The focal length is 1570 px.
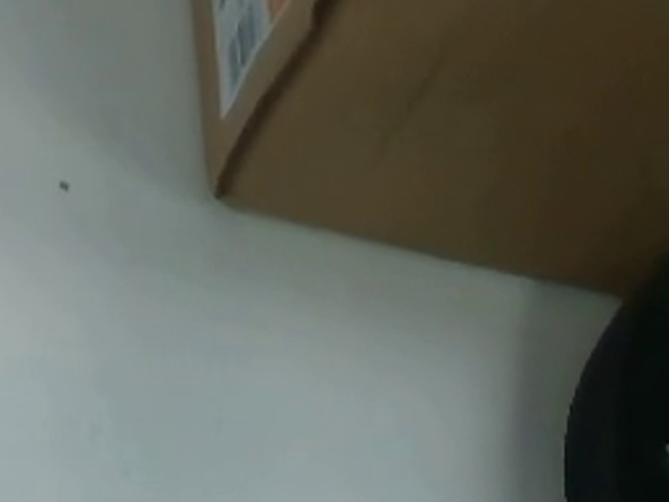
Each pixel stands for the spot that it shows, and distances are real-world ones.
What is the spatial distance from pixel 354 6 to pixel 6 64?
11.3 centimetres

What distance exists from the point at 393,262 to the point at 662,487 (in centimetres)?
10.6

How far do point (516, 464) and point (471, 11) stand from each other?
12.2 centimetres

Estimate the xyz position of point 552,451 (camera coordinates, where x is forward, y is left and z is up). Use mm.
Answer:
(444, -60, -56)

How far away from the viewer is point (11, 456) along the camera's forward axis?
369 mm

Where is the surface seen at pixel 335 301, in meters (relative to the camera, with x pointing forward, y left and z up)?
(0.448, -0.001, -0.014)

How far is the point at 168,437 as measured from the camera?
39.2 cm

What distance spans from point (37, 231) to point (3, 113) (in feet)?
0.138

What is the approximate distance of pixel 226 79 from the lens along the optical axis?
0.453m

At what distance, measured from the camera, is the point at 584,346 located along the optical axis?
0.479 meters

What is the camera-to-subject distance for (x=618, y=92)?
0.430 m

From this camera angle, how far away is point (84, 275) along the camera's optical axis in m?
0.415

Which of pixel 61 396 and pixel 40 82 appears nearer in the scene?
pixel 61 396

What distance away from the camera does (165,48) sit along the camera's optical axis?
1.596 ft

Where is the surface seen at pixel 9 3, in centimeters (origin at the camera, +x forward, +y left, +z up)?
(47.1, 9.6, 7.3)

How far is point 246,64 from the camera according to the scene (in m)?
0.438

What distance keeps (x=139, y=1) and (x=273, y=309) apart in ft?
0.391

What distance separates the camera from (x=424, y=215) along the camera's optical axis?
18.22 inches
